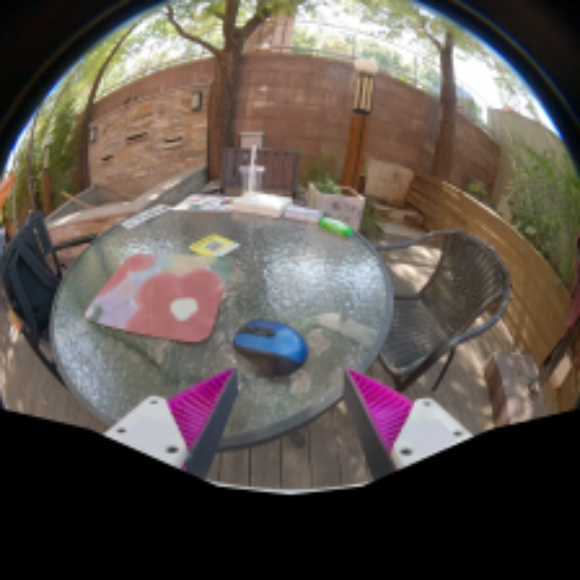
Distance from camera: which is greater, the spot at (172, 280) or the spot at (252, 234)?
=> spot at (252, 234)
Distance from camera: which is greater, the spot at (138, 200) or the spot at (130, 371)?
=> spot at (138, 200)
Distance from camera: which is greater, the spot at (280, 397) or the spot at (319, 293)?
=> spot at (319, 293)
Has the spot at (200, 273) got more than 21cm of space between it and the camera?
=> yes
